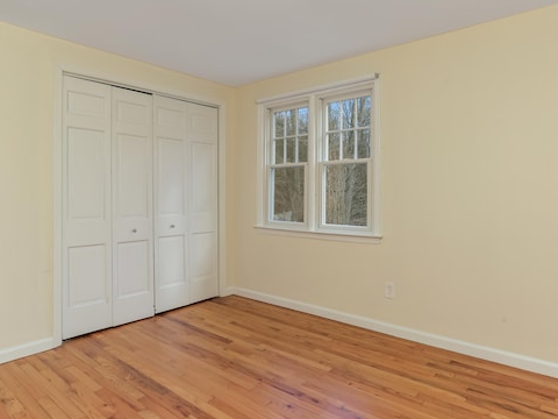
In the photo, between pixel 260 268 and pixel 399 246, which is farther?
pixel 260 268

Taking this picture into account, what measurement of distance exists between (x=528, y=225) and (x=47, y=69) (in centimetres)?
374

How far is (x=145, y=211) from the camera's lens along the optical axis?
366cm

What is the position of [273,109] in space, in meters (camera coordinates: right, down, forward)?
(-0.05, -1.12, 4.15)

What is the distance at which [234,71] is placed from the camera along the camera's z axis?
3771mm

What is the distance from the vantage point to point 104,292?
341cm

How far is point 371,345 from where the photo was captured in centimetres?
295

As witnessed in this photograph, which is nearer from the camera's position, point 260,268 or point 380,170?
point 380,170

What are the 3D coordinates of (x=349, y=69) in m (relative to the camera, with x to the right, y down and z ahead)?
(0.65, -1.29, 3.35)

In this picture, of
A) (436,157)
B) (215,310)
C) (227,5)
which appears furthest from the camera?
(215,310)

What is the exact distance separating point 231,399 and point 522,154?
8.08 ft

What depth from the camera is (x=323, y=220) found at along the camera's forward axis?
3.71 metres

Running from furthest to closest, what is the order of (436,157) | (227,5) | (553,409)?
(436,157) → (227,5) → (553,409)

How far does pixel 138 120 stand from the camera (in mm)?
3556

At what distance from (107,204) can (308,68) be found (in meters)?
2.28

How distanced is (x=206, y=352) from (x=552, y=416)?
2.24m

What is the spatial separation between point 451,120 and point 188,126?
8.48 feet

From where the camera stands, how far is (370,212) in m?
3.30

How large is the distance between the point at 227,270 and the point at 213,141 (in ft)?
4.96

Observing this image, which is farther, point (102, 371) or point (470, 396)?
point (102, 371)

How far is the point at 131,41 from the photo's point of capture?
3040mm

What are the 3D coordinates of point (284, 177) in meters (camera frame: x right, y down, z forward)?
(0.06, -0.35, 4.09)

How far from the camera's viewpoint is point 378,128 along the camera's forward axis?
317 centimetres
